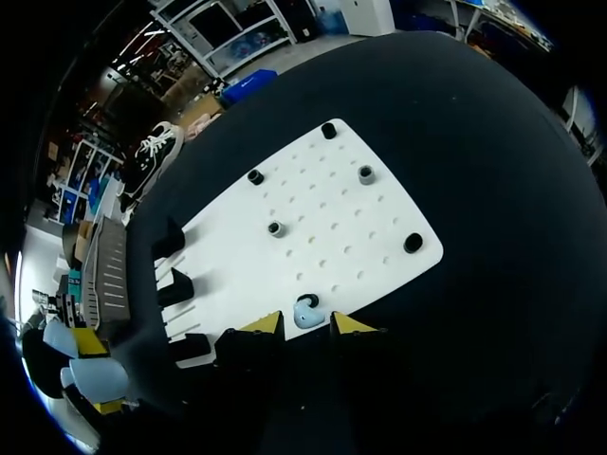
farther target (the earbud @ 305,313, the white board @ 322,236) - The white board
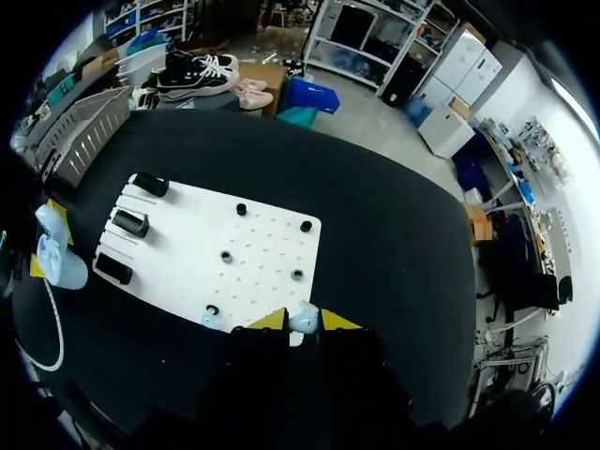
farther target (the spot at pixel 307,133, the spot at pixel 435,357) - The spot at pixel 307,133
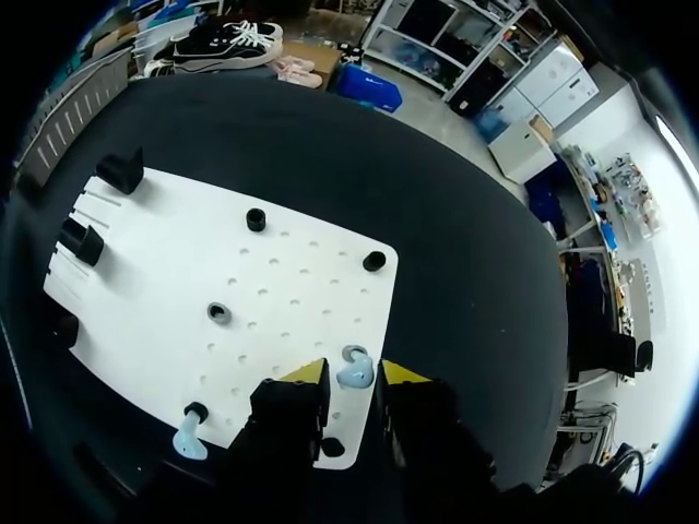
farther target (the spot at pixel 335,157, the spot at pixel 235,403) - The spot at pixel 335,157
